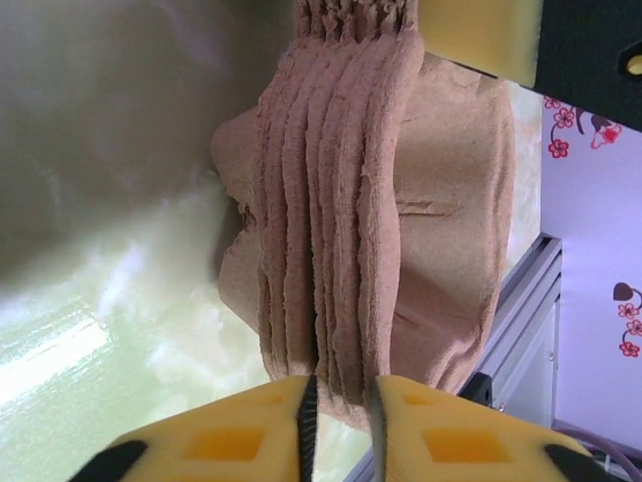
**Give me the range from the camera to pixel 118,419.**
Pixel 118,419 sits 138 mm from the camera.

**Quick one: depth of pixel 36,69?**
The distance from the camera to pixel 36,69 is 107 mm.

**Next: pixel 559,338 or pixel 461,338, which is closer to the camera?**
Looking at pixel 559,338 and pixel 461,338, the camera sits closer to pixel 461,338.

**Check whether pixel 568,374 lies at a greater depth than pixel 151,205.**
yes

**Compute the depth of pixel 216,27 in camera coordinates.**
In camera coordinates, pixel 216,27 has a depth of 139 mm.

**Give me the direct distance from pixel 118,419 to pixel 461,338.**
Pixel 118,419 and pixel 461,338 sit about 109 mm from each other.

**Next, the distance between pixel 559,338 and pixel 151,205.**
The distance of pixel 559,338 from pixel 151,205 is about 553 mm.

